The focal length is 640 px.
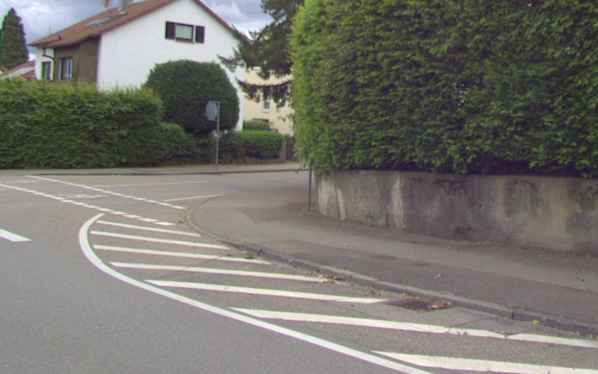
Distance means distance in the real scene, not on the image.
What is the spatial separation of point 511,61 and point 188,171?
2473cm

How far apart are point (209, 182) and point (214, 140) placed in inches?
291

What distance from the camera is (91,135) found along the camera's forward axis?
93.6ft

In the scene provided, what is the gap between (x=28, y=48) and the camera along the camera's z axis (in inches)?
1795

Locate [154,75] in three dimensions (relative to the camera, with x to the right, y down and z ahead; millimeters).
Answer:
(-7026, -5415, 32679)

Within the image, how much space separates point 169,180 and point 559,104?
21.6 m

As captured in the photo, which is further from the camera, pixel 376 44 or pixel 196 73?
pixel 196 73

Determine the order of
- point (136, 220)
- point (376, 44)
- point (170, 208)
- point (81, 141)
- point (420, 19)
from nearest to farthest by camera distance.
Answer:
1. point (420, 19)
2. point (376, 44)
3. point (136, 220)
4. point (170, 208)
5. point (81, 141)

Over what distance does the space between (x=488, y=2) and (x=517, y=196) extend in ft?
8.91

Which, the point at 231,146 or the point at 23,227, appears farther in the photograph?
the point at 231,146

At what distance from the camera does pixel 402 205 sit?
1078 cm

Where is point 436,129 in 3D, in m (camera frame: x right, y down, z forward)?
(2.13, -0.85, 9.73)

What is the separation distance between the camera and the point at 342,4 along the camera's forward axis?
454 inches

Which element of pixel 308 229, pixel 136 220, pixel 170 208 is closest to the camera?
pixel 308 229

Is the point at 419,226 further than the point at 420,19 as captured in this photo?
Yes

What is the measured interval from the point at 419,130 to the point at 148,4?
112ft

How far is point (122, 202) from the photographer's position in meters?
18.7

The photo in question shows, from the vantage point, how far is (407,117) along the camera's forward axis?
9981mm

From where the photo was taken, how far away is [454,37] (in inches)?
363

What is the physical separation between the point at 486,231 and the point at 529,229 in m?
0.75

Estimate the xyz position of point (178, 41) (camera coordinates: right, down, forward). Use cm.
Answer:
(-718, -864, 3980)

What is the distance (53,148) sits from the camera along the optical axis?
2803cm

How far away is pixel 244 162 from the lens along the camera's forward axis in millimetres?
36259
